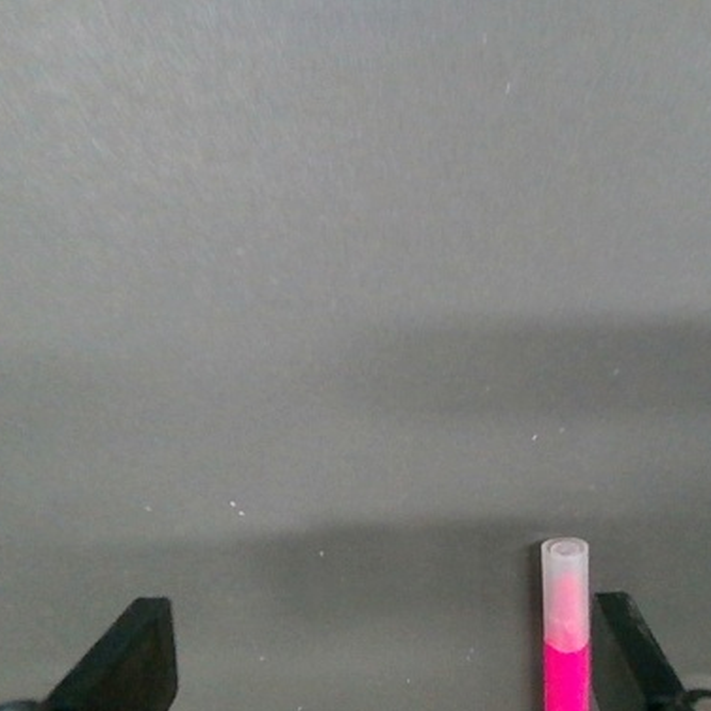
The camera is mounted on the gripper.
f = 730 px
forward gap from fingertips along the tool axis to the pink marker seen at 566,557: 0.07 m.
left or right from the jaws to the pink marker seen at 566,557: Right.
